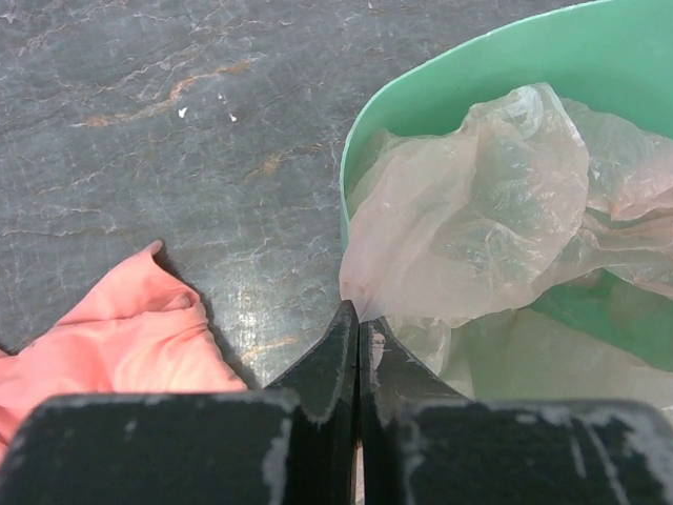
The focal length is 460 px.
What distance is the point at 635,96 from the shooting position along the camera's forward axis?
0.229 meters

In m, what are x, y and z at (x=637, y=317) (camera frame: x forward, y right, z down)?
(0.239, 0.167, 0.036)

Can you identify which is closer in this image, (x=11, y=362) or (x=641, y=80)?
(x=641, y=80)

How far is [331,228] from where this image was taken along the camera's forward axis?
17.33 inches

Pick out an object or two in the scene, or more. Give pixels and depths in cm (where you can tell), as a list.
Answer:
- bin (649, 62): 21.5 cm
- film (480, 211)

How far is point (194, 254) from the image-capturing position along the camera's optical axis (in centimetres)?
43.4

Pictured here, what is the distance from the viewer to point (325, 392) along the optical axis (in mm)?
77

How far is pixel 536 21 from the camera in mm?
191

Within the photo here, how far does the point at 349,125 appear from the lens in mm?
446

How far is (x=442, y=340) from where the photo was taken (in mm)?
180

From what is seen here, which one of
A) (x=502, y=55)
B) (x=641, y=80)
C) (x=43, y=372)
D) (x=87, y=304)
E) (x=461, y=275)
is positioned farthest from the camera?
(x=87, y=304)

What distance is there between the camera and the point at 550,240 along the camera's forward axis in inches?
7.47

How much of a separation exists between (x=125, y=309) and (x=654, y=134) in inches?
16.46

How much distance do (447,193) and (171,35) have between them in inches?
14.94

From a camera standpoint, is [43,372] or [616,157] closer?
[616,157]

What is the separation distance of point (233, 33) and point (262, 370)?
32.5cm

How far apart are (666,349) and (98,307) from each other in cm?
43.0

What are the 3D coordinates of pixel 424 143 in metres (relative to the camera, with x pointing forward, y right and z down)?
(0.184, 0.036, -0.045)
